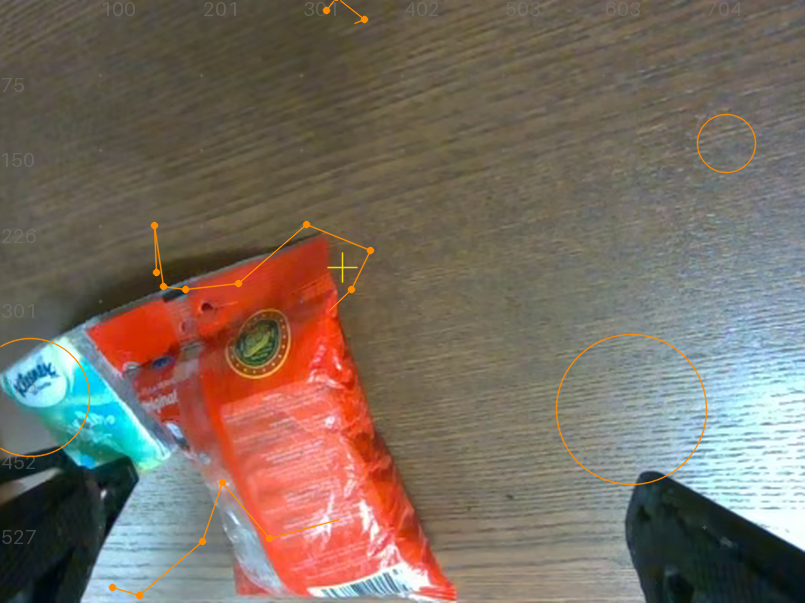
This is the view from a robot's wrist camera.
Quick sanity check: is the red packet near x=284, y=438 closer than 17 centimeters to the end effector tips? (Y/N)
Y
